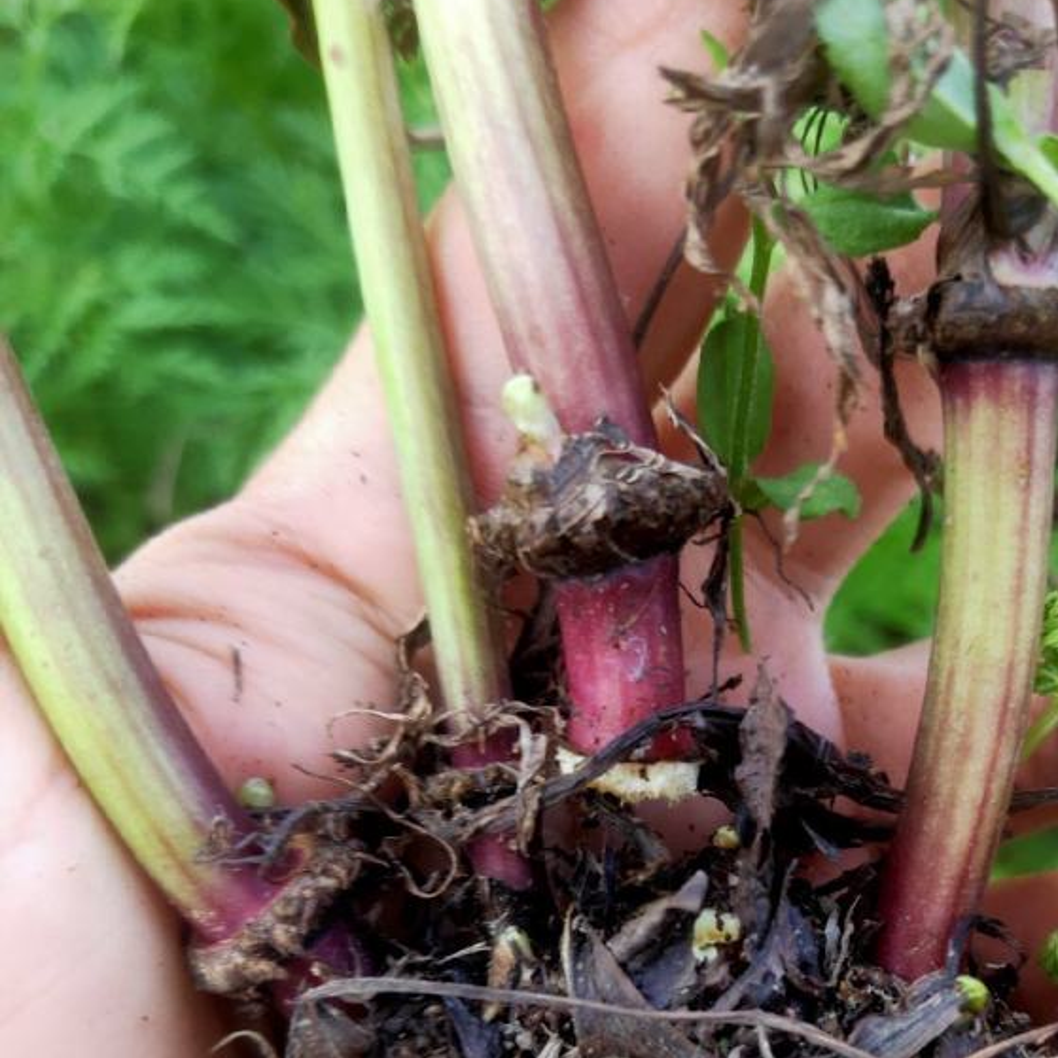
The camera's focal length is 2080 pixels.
Lengthwise, the small green leaf seen at <735, 390> comes in at around 1.6 cm.
The small green leaf seen at <735, 390> has a width of 0.7 cm.
